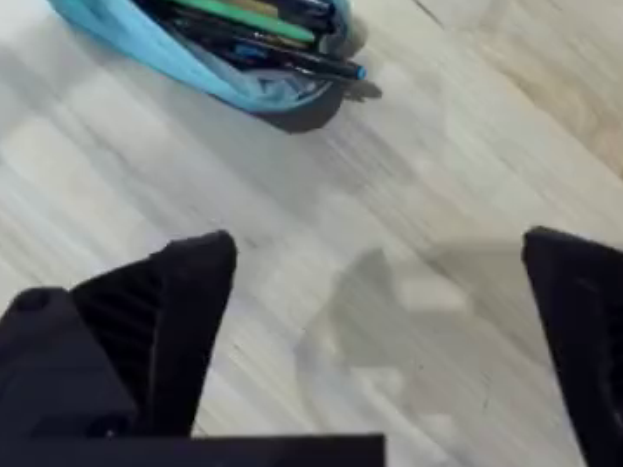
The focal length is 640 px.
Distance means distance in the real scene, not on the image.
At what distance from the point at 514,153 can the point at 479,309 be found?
0.11 metres

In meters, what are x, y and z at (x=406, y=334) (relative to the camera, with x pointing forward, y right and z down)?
(0.451, 0.068, 0.072)

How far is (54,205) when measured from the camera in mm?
494

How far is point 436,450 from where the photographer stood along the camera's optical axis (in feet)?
1.47

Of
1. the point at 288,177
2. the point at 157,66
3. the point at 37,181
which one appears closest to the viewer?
the point at 157,66

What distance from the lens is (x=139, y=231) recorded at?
48.3cm

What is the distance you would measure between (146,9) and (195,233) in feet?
0.53

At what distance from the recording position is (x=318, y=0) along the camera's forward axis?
420 mm

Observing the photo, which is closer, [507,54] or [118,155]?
[507,54]

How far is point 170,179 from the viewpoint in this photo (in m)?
0.48

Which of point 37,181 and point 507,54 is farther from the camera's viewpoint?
point 37,181

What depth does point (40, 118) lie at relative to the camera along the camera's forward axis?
1.623 ft

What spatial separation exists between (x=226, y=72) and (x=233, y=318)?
17.8 cm

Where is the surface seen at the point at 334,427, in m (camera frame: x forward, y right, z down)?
(0.460, 0.017, 0.138)

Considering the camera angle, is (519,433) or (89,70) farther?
(89,70)

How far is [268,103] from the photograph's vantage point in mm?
385

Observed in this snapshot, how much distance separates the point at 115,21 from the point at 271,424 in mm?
297

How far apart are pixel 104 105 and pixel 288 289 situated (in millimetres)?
194

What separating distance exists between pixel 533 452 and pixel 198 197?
0.983 ft

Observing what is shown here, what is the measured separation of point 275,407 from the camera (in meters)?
0.47

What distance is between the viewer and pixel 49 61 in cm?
49.3

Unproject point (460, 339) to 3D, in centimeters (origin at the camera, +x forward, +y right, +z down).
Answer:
(44.4, 10.6, 7.5)

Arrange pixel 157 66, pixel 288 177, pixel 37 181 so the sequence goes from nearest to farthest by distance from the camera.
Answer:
pixel 157 66
pixel 288 177
pixel 37 181
